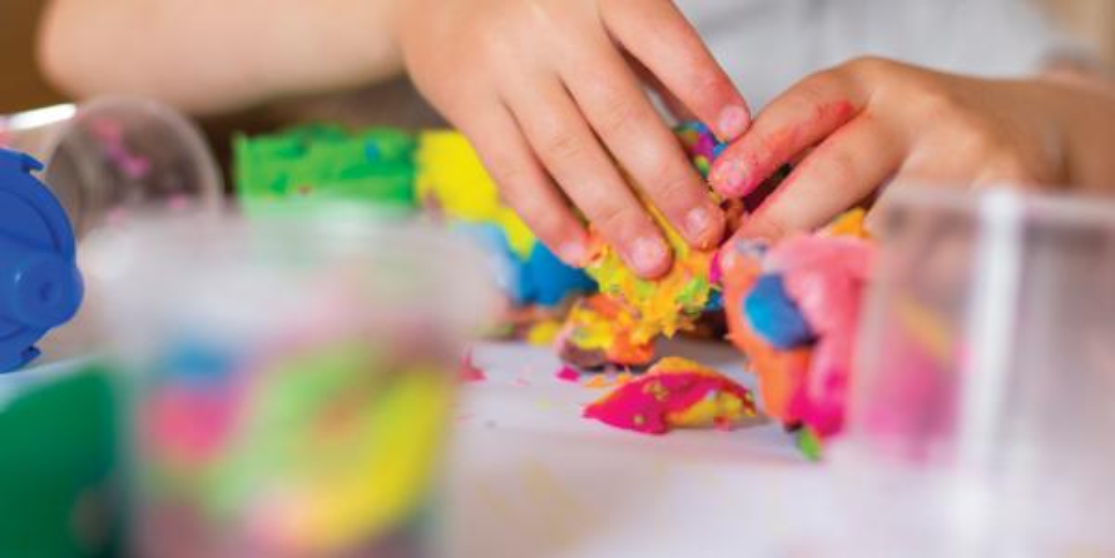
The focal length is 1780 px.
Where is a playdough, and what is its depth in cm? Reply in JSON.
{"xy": [643, 296], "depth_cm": 48.7}
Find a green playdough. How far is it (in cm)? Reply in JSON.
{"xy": [327, 166], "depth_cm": 60.4}
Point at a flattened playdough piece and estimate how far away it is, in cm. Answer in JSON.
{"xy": [675, 400], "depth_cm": 44.6}
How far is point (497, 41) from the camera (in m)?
0.529
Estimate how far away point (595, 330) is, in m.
0.502
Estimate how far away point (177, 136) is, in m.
0.649
